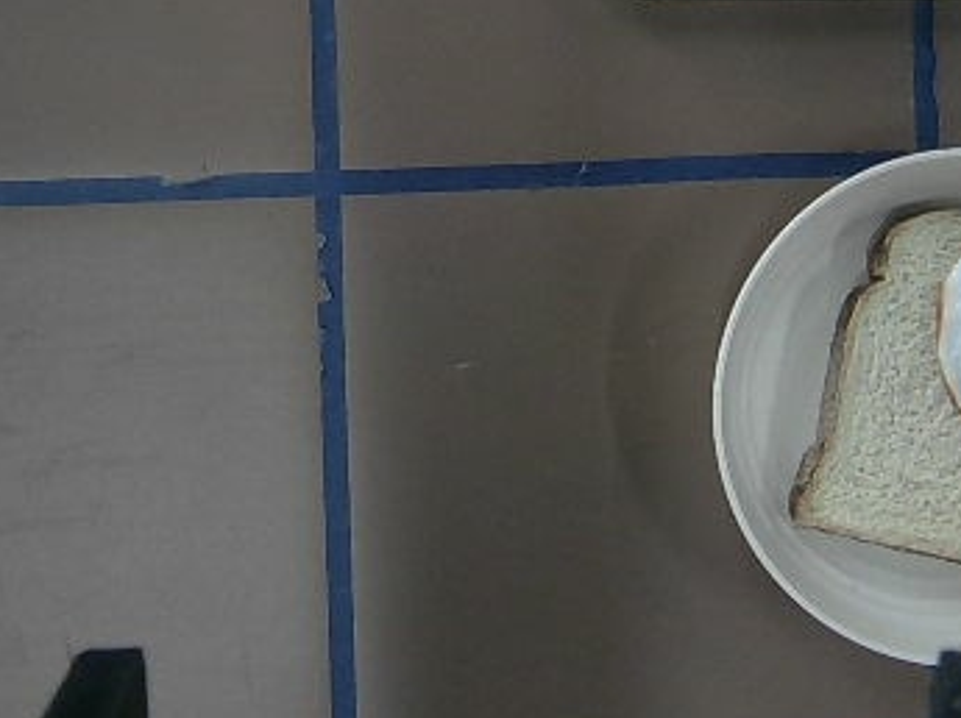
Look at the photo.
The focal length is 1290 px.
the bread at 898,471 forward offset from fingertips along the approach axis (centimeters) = 33
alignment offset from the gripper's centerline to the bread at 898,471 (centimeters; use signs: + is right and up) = [16, -8]
